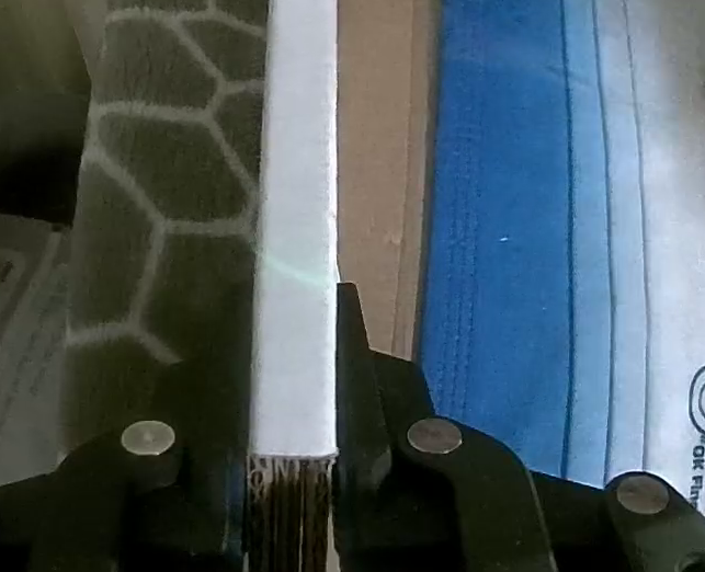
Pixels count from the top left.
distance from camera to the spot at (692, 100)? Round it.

6 inches

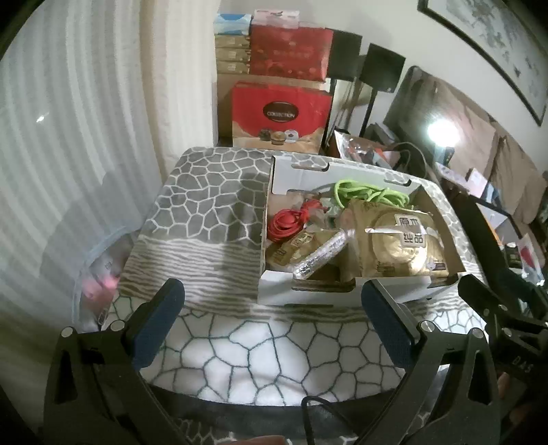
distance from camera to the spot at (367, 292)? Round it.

4 inches

